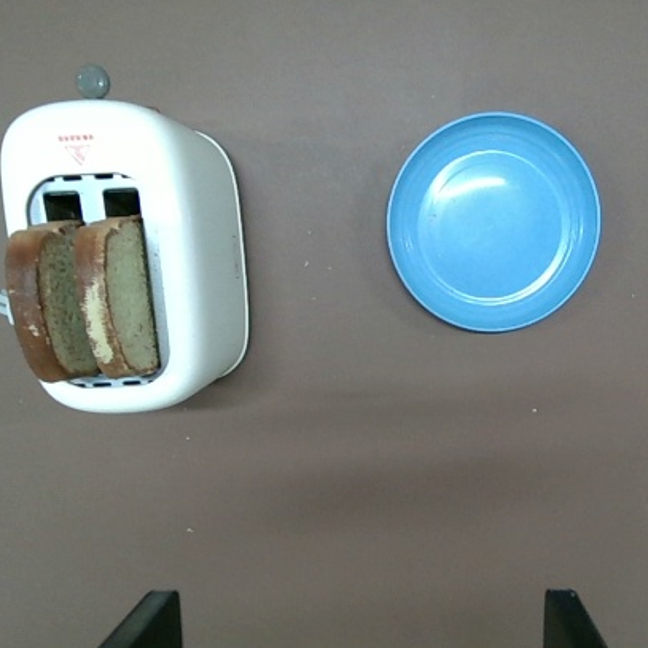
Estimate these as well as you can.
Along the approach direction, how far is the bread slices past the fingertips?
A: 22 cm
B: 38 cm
A
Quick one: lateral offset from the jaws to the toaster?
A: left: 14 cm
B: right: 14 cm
A
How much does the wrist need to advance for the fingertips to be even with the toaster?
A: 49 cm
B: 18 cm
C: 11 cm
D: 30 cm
D
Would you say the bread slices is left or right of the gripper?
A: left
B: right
A
